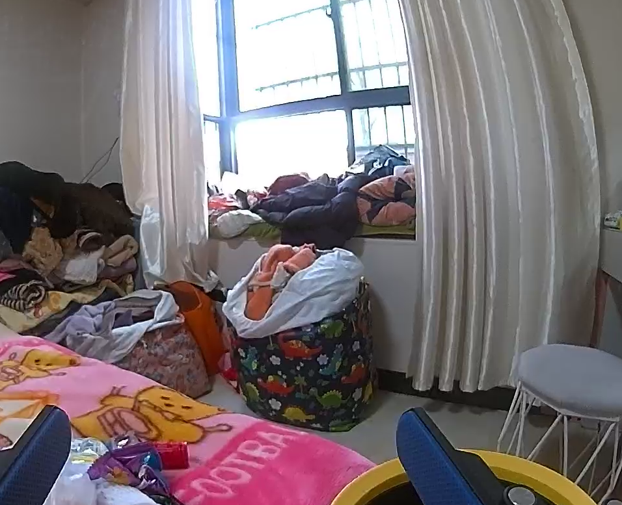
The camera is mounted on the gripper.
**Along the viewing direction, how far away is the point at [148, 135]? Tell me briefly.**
Looking through the camera, the point at [148, 135] is about 1.844 meters away.

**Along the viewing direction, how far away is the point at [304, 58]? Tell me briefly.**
Looking through the camera, the point at [304, 58] is about 2.425 meters away.

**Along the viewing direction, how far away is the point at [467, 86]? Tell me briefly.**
Looking through the camera, the point at [467, 86] is about 1.202 meters away.

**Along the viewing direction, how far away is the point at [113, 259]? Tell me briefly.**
Looking through the camera, the point at [113, 259] is about 1.754 meters away.

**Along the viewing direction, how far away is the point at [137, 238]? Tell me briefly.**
Looking through the camera, the point at [137, 238] is about 1.909 meters away.

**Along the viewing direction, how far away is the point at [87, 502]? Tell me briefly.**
Looking through the camera, the point at [87, 502] is about 0.208 meters away.

